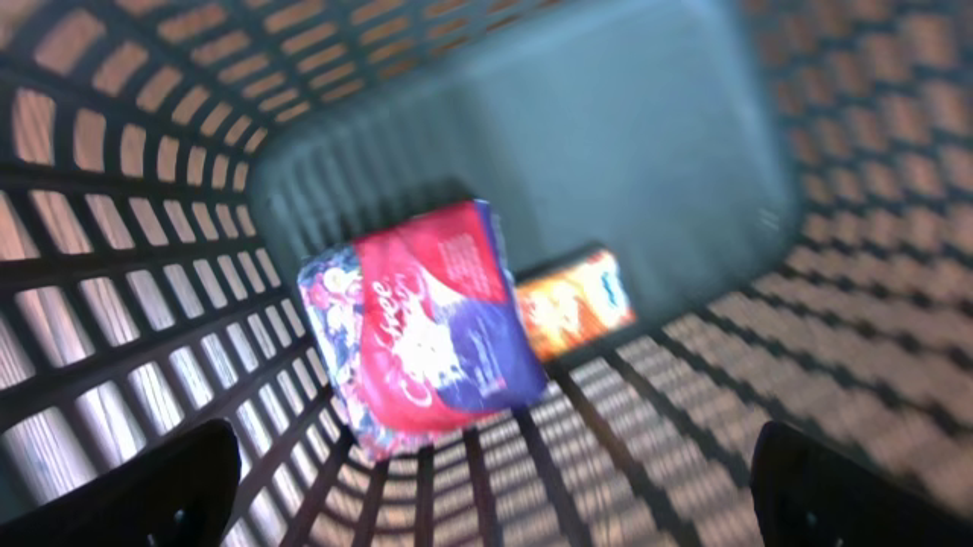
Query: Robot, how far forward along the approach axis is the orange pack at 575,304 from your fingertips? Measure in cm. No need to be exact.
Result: Around 22 cm forward.
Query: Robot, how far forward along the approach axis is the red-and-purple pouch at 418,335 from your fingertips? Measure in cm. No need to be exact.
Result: Around 17 cm forward.
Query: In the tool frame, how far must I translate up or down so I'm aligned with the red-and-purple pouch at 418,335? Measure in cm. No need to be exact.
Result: The up/down offset of the red-and-purple pouch at 418,335 from the tool axis, in gripper coordinates, is 9 cm down.
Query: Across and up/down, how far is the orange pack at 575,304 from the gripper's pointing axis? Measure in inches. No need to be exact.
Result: To center the orange pack at 575,304 on the tool axis, the gripper moves 2 in to the right and 4 in down.
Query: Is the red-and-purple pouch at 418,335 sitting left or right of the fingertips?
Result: Confirmed: left.
